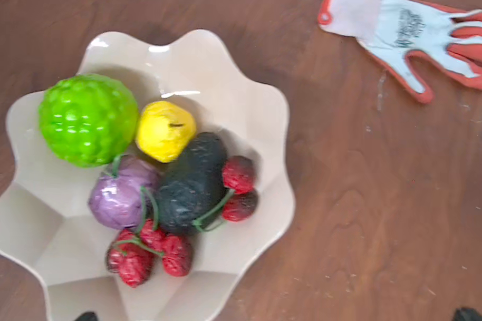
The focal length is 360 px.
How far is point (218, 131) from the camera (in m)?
0.37
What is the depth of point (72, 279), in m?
0.29
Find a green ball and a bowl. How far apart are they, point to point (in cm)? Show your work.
Green ball: pixel (87, 107), depth: about 28.6 cm
Bowl: pixel (41, 228), depth: about 30.4 cm
Difference across the image: about 10.8 cm
Depth difference = 30.4 - 28.6 = 1.8 cm
Total distance = sqrt(difference across the image^2 + depth difference^2) = sqrt(10.8^2 + 1.8^2) = 10.9 cm
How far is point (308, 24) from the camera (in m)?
0.44
